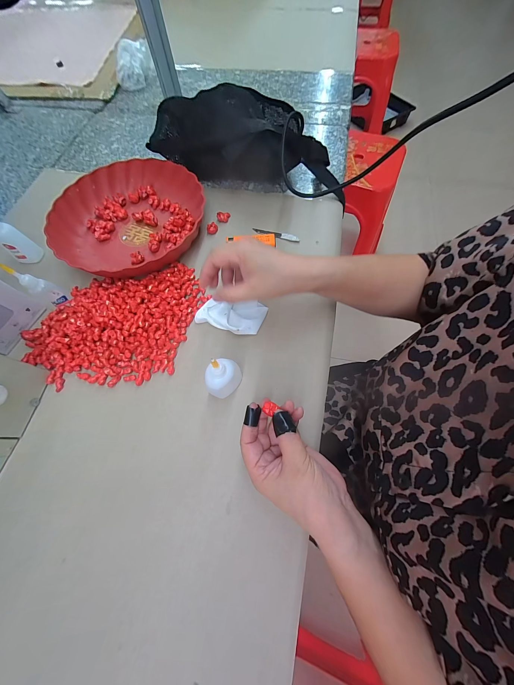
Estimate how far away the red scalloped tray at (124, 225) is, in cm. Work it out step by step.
Edge pixels: (46, 218), (202, 218)
Real size ≈ 26.5 cm
Apparent size = 202 − 46 = 156 px
Focal length ≈ 250 px
Depth = focal length × real size / apparent size = 250 × 26.5 / 156 = 42.5 cm
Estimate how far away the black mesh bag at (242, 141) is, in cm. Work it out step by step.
Edge pixels: (146, 145), (328, 153)
Real size ≈ 31.5 cm
Apparent size = √((328 − 146)² + (153 − 145)²) = 182 px
Depth = focal length × real size / apparent size = 250 × 31.5 / 182 = 43.3 cm
